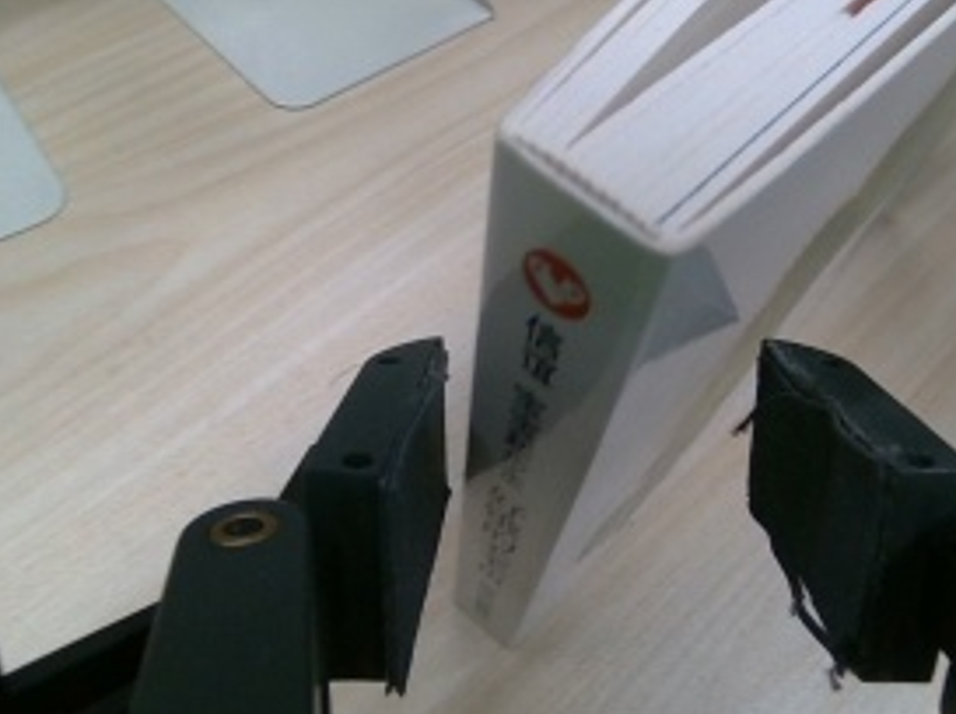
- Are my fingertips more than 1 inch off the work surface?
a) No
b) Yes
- b)
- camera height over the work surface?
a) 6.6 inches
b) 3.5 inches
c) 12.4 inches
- a)
